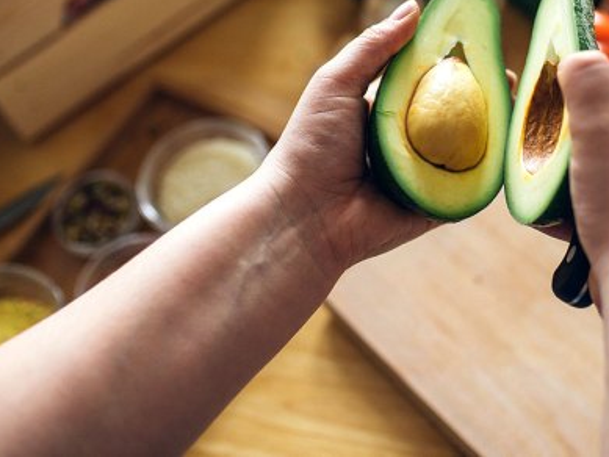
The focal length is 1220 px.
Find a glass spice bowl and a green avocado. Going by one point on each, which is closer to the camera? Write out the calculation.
Glass spice bowl: at (196, 169), depth ≈ 76.7 cm
Green avocado: at (545, 107), depth ≈ 60.6 cm
Comparison: 60.6 < 76.7
Closer to the camera: green avocado
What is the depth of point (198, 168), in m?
0.767
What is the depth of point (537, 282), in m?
0.706
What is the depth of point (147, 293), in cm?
57.4
